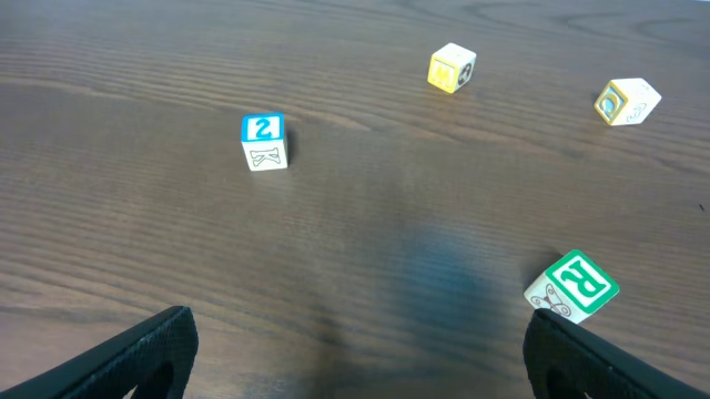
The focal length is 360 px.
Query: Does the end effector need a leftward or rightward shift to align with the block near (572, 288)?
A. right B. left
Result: A
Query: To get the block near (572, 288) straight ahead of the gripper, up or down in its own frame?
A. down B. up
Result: A
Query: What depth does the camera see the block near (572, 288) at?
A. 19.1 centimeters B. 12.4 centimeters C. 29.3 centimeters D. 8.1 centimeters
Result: A
